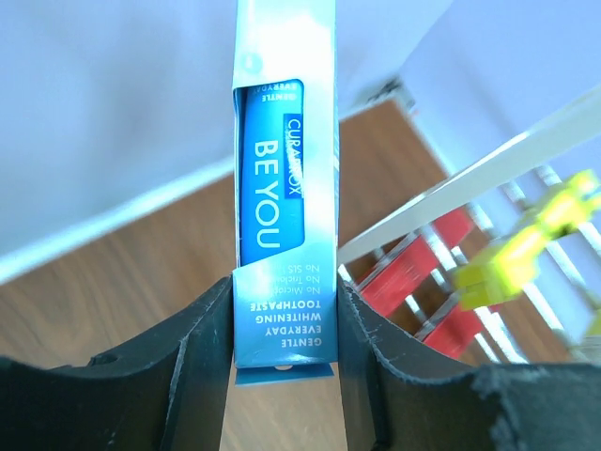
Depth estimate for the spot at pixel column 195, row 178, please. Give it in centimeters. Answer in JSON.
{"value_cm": 44.2}
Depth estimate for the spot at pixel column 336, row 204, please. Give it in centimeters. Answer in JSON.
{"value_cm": 14.0}
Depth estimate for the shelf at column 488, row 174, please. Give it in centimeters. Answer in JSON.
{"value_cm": 22.1}
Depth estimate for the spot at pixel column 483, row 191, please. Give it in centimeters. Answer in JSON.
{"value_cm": 23.1}
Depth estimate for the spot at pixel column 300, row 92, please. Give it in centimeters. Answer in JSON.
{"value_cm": 13.5}
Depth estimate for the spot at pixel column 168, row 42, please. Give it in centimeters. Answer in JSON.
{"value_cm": 25.3}
